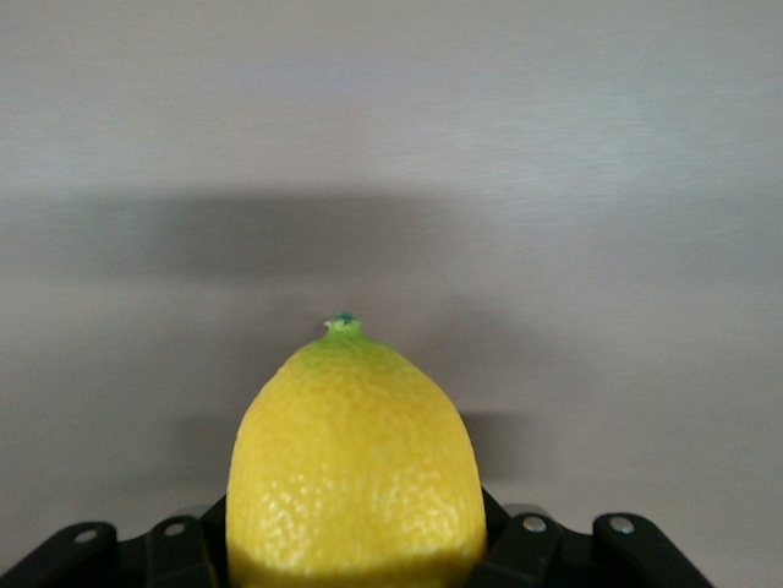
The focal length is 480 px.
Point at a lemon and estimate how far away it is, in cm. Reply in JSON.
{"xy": [355, 486], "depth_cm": 9.4}
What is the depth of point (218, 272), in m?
0.17
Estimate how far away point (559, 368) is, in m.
0.17
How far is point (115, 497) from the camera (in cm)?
19.4
